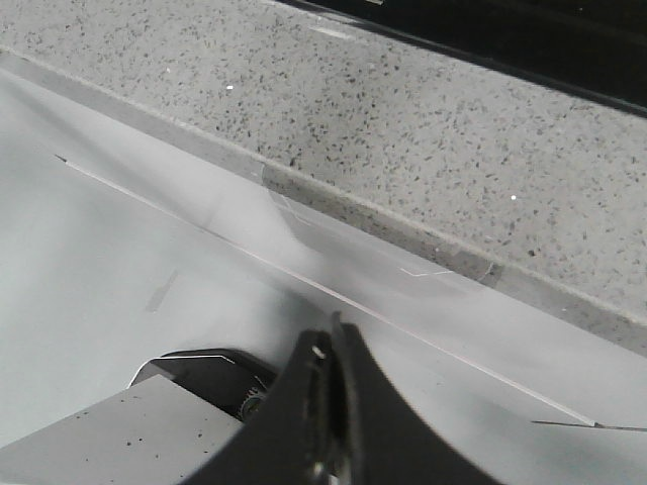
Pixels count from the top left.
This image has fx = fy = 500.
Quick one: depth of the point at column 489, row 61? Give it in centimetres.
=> 23
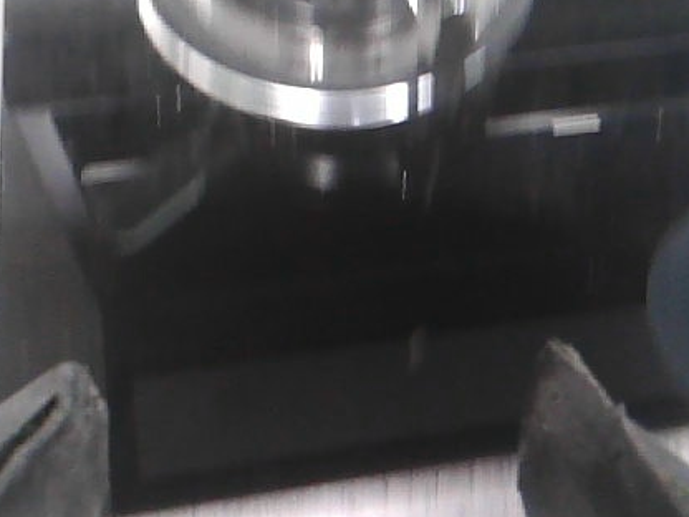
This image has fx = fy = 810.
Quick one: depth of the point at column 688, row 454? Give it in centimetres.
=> 28
